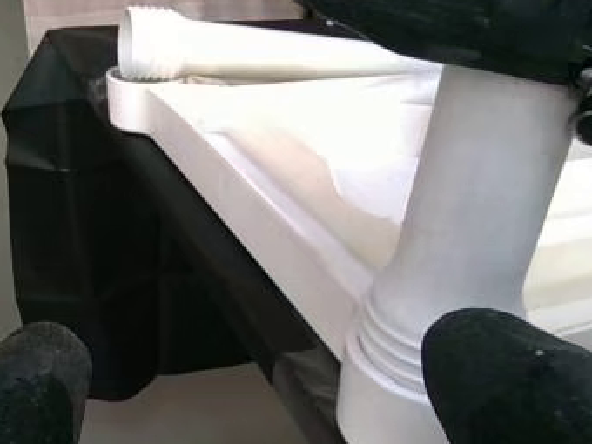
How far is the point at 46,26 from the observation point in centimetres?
119.1

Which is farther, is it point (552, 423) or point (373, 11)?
point (373, 11)

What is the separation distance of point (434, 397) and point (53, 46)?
0.71 metres

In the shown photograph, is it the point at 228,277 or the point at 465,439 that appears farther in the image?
the point at 228,277

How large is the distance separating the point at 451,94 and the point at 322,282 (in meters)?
0.11

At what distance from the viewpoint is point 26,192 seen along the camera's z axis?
76.3cm

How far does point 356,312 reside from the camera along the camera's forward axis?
23.5 cm

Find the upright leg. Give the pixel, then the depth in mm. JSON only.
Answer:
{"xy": [465, 215], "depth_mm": 179}

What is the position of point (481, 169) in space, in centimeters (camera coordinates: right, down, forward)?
(4.2, -1.2, 17.1)

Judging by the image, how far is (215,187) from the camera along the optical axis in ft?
1.18

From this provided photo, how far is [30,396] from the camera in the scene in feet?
0.24

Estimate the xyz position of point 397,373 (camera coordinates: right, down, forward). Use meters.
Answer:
(0.029, 0.044, 0.205)

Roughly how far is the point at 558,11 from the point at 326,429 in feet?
0.51

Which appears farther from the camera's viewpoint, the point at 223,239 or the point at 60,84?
the point at 60,84

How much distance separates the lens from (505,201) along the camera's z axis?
174mm

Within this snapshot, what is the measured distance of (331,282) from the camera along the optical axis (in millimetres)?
261

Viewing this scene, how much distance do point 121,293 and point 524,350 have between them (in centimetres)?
80.6

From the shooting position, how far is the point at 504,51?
144 mm
